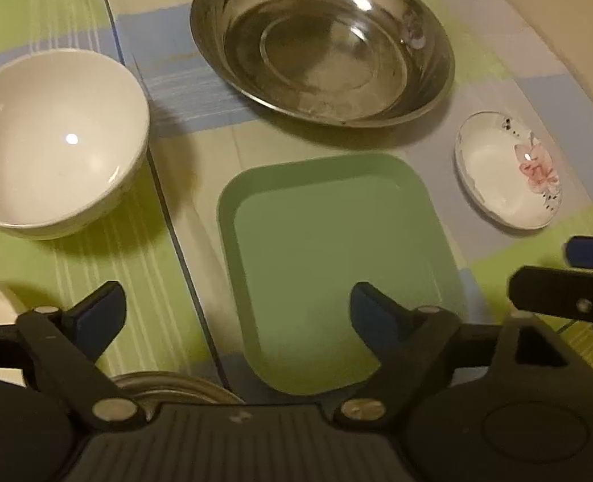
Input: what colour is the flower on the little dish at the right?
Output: Pink
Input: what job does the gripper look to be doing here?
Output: Handling dishes on a table
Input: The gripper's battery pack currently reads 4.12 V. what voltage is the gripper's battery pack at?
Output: The gripper's battery pack is at 4.12 V.
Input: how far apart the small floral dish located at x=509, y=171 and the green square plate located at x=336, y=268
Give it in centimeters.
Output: 17.5
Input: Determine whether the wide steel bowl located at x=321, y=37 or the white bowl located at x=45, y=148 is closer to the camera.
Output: white bowl
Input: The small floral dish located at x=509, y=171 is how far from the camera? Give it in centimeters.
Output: 31.4
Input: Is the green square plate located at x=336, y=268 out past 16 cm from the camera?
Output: yes
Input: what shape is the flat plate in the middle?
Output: Square with rounded corners
